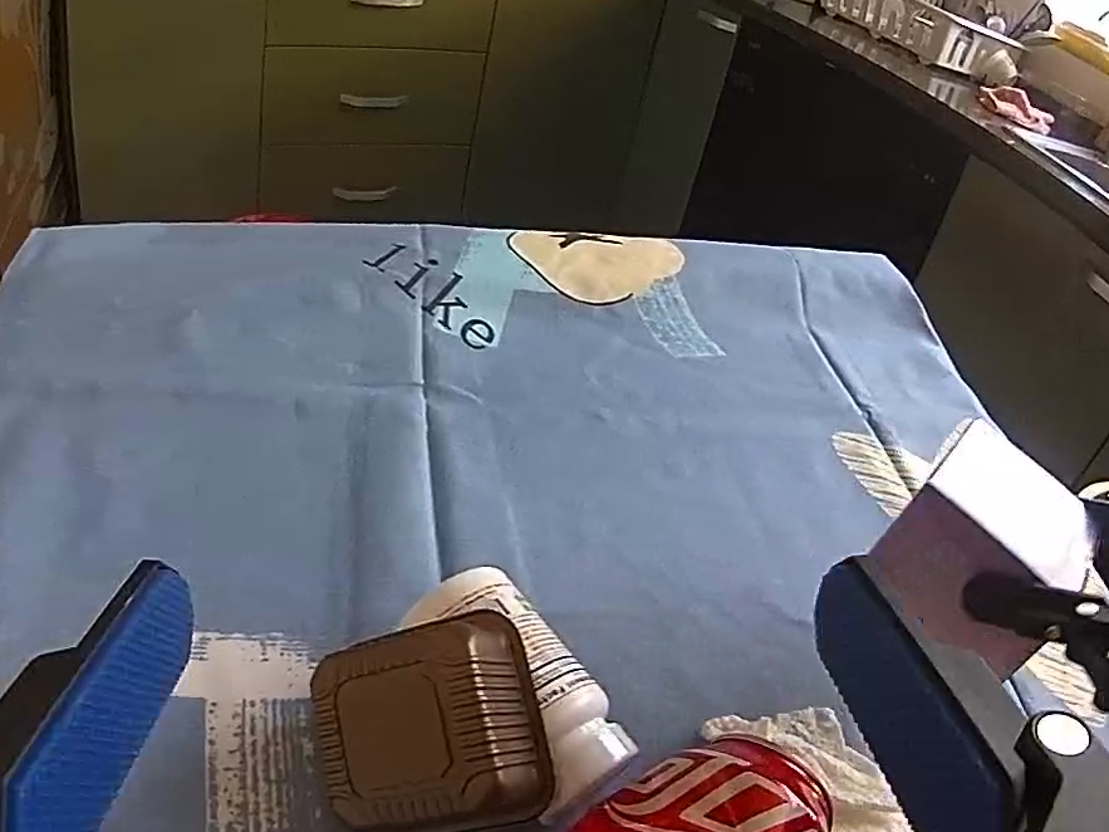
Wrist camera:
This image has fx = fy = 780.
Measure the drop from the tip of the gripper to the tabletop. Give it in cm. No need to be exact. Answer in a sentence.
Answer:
The tips are 15 cm up.
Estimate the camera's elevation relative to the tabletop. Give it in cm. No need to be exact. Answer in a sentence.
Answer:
It's 26 cm up.
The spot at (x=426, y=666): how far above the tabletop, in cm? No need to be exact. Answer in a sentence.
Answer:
Its height is 6 cm.
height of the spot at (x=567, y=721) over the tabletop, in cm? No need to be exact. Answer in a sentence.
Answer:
Its height is 4 cm.
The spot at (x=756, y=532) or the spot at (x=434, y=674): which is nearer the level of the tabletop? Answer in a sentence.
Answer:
The spot at (x=756, y=532) is lower.
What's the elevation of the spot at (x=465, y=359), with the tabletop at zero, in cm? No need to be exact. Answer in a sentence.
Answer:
Its height is 0 cm.
